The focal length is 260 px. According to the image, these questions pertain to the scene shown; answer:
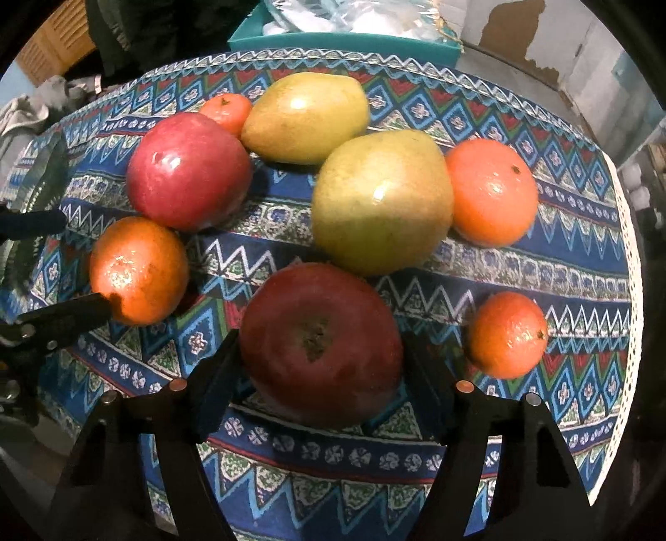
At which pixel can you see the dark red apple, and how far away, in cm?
(320, 345), 7.9 cm

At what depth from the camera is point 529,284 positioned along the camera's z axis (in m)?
0.134

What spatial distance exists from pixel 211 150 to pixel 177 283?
7.0cm

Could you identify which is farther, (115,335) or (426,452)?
(115,335)

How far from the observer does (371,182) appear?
0.099 meters

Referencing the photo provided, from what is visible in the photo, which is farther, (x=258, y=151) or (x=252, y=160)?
(x=252, y=160)

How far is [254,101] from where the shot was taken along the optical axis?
0.610 ft

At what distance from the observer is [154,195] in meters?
0.105

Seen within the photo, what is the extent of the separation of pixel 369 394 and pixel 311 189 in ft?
0.429

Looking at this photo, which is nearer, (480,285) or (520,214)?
(520,214)

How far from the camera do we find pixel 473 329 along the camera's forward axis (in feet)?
0.381

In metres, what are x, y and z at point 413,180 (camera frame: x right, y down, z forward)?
(0.038, -0.037, 0.097)

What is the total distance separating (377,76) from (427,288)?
0.180m

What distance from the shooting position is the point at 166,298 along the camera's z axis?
0.116m

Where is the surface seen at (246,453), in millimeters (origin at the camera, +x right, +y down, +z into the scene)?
(-41, 100, 108)

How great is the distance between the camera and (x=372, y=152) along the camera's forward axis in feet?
0.334

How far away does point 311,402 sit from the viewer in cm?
7.8

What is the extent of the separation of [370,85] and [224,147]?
0.474ft

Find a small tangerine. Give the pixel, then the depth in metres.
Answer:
(505, 335), 0.097 metres
